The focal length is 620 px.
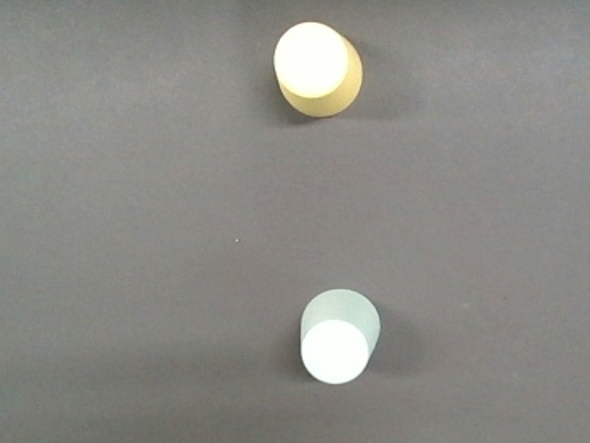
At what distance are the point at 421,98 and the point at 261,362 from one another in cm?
29.3

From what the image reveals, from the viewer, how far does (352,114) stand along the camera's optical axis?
1.873 ft

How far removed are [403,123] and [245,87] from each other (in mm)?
148

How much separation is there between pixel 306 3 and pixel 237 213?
0.649 feet

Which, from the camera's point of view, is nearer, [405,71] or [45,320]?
[405,71]

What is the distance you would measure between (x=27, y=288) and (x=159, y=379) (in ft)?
0.511

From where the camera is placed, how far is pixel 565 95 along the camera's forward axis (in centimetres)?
54.4

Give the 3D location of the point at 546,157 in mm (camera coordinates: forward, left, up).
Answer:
(551, -229, 59)

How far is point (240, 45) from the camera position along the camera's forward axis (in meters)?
0.578

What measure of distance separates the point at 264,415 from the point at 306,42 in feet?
1.166

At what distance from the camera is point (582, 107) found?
54.3 centimetres

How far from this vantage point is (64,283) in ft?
2.047

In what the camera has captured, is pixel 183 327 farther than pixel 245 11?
Yes

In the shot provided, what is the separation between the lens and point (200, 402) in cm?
61.9

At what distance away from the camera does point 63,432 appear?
2.104ft

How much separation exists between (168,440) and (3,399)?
0.174m

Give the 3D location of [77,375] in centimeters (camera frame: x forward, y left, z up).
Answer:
(63.2, 21.7, -15.5)

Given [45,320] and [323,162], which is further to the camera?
[45,320]

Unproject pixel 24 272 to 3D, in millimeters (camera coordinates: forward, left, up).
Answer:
(628, 262, -51)

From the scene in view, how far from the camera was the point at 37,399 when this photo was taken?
25.23 inches

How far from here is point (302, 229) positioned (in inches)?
23.13
